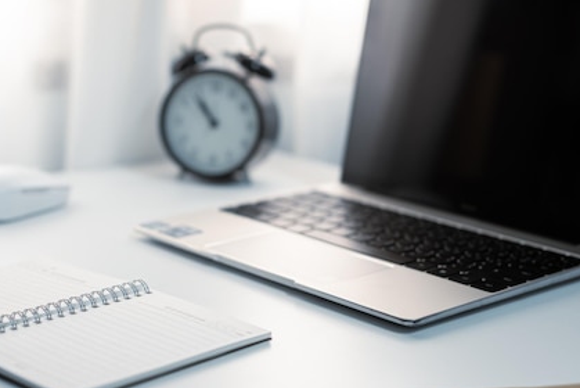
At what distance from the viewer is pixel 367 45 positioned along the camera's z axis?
135 cm

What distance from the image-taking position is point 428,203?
50.1 inches

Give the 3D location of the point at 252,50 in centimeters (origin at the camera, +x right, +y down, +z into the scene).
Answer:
(-5, -20, 150)

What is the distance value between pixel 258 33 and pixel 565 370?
1.05 meters

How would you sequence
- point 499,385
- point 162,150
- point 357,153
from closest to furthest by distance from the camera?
point 499,385
point 357,153
point 162,150

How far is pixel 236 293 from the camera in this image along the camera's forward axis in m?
1.01

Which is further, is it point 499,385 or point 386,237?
point 386,237

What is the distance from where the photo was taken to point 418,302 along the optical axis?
3.11 ft

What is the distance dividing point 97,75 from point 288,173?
304 mm

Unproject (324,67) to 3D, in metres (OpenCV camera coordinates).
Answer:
(0.06, -0.21, 1.79)

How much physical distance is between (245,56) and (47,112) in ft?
1.00

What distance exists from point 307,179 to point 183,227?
0.36 metres

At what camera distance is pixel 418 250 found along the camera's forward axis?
1094mm

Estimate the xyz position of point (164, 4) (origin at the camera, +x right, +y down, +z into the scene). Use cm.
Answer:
(-18, -28, 157)

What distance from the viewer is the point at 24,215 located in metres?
1.23

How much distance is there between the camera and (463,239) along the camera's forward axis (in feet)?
3.74

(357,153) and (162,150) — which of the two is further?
(162,150)

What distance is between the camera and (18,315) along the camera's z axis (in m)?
0.89

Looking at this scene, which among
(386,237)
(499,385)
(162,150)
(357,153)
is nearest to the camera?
(499,385)

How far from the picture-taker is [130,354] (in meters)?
0.83

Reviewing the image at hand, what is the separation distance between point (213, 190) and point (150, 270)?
13.9 inches

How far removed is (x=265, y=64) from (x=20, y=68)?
34 cm

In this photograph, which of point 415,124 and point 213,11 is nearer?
point 415,124
